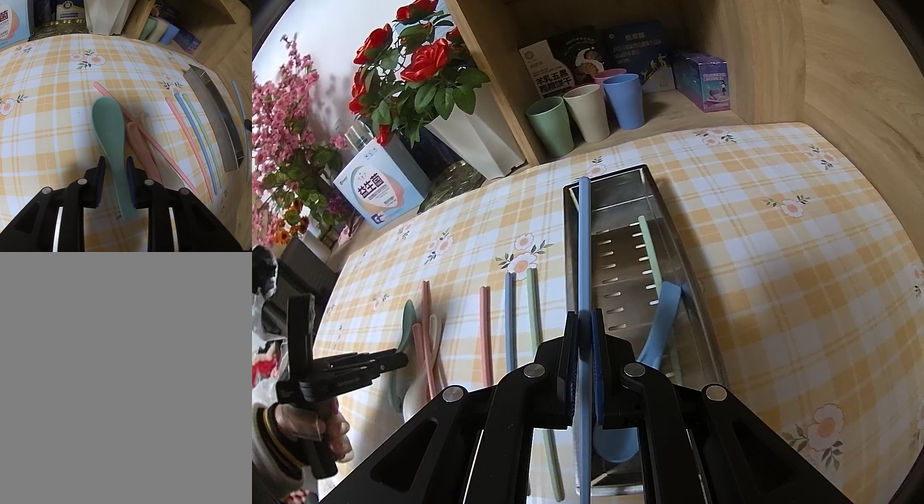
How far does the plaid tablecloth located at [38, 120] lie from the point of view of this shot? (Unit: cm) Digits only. 12.0
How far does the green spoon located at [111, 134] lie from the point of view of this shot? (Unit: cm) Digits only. 12.6
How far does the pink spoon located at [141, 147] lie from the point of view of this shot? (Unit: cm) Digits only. 14.5
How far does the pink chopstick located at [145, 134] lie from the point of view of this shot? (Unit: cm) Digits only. 15.9
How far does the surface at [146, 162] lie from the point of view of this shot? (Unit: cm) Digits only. 14.3
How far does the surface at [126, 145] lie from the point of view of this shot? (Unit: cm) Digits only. 14.5
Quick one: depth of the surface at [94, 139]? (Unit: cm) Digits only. 13.6
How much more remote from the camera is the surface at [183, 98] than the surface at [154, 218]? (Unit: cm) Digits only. 18.6
